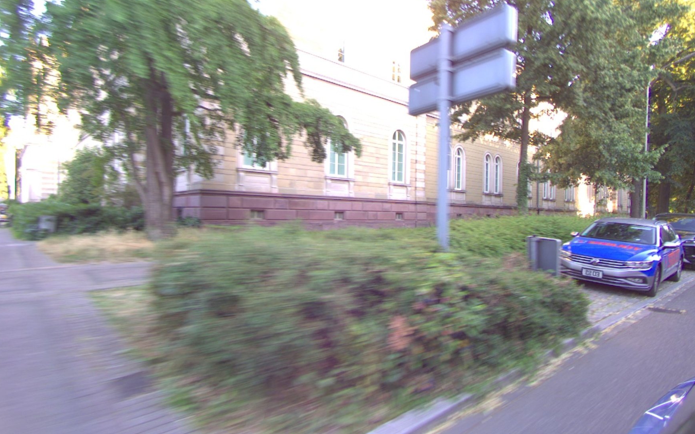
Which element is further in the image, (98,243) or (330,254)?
(98,243)

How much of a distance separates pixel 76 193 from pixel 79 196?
0.28 m

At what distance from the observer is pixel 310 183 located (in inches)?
811

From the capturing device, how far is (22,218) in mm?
14243

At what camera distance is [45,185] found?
4289 centimetres

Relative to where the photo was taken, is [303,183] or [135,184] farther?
[303,183]

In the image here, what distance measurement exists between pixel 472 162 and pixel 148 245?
90.2ft

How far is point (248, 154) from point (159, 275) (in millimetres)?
11657

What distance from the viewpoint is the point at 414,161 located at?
26366 millimetres

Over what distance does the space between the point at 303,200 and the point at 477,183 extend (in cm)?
1836

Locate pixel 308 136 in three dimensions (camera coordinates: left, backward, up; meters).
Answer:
(1.34, -13.45, 2.65)

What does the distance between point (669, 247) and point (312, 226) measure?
14.6 meters

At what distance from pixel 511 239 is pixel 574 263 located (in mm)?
1708

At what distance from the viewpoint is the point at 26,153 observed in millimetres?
42410

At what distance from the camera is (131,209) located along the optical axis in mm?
14270

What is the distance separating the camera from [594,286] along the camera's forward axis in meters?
8.16

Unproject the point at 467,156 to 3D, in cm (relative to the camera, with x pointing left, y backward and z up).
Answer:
(-962, -3182, 469)

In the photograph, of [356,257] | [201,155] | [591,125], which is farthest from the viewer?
[591,125]

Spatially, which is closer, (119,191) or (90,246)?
(90,246)

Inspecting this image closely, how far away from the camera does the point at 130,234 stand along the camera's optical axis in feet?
40.0

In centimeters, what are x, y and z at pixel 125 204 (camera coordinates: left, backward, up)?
(1003, -1764, 56)

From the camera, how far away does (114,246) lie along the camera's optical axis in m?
9.84

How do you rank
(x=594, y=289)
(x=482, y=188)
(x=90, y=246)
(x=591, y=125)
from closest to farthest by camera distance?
(x=594, y=289) → (x=90, y=246) → (x=591, y=125) → (x=482, y=188)
